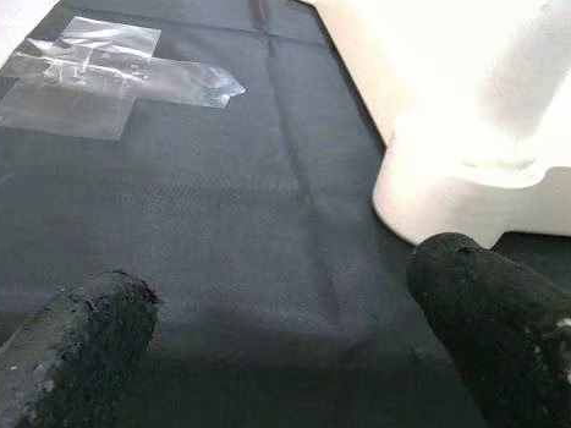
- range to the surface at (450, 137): 171mm
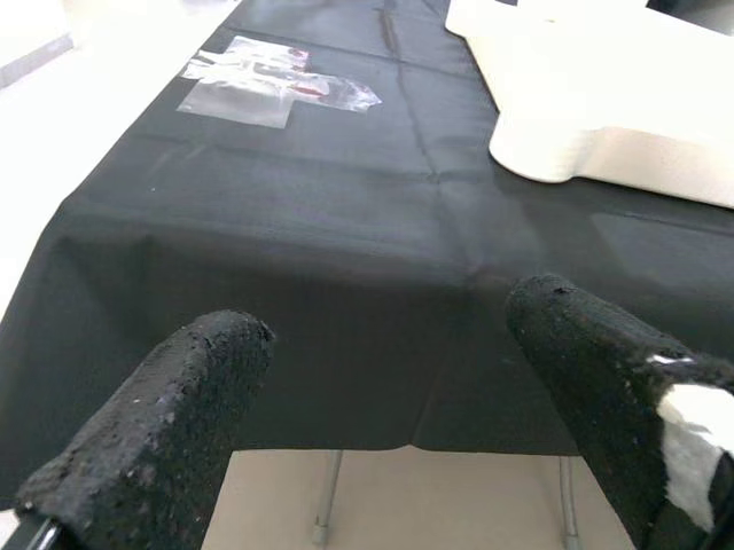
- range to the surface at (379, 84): 338mm
